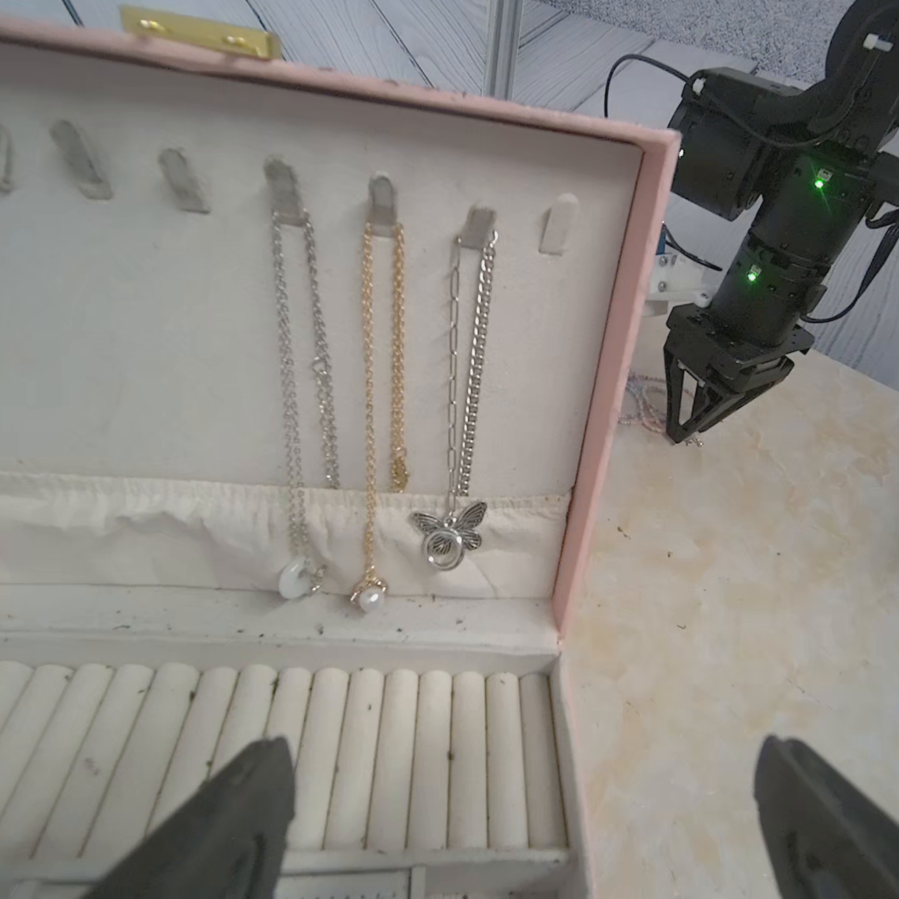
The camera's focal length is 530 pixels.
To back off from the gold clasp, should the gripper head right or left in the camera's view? right
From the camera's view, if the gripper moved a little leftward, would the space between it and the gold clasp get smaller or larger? smaller
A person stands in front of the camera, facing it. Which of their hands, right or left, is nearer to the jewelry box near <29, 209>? right
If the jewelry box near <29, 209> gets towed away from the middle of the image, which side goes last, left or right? right
